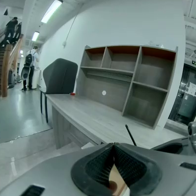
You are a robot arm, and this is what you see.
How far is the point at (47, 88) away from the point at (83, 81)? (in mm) approx. 405 millimeters
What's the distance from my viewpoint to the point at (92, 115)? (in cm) approx. 45.1 centimeters
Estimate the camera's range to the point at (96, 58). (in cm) approx. 83.8 centimeters
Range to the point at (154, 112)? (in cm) approx. 46.5 centimeters
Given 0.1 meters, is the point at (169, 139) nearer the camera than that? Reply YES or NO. NO
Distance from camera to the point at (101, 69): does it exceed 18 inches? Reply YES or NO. YES
